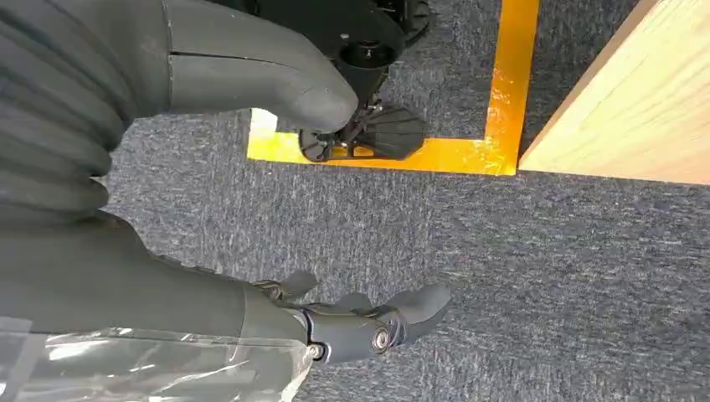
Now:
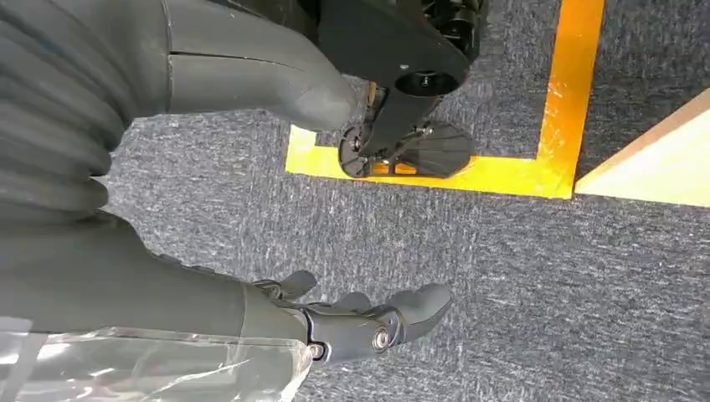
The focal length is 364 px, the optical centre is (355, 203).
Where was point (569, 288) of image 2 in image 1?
[516, 258]
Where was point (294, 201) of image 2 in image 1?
[256, 187]
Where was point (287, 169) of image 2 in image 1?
[249, 156]
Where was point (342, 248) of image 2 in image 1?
[305, 231]
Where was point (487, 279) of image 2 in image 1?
[442, 253]
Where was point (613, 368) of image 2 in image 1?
[554, 328]
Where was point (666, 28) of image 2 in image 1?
[592, 19]
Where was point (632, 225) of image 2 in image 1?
[568, 197]
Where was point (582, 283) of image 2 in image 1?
[526, 252]
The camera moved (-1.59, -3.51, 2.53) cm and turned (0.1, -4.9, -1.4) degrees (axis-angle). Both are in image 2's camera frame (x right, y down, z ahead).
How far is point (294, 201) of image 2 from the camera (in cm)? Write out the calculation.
Match in image 1: (256, 187)
Lens distortion: small
With the camera's turn undone = (256, 187) rotated by (-0.1, 4.9, 1.4) degrees = (289, 186)
Parallax in y = 186 - 201 = -15 px
Pixels from centre = 186 - 203 = -17 px
Depth = (focal length * move down - pixels from centre * move ahead) / parallax = (364 * (-3.51) - (-17) * 2.53) / (-15) = (-1277.64 - (-43.01)) / (-15) = -1234.63 / (-15) = 82.3 cm
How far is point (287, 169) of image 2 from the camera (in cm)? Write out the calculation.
Match in image 1: (249, 156)
Lens distortion: small
With the camera's turn undone = (249, 156) rotated by (-0.1, 4.9, 1.4) degrees = (283, 155)
Parallax in y = 155 - 169 = -14 px
Pixels from centre = 155 - 203 = -48 px
Depth = (focal length * move down - pixels from centre * move ahead) / parallax = (364 * (-3.51) - (-48) * 2.53) / (-14) = (-1277.64 - (-121.44)) / (-14) = -1156.2 / (-14) = 82.6 cm
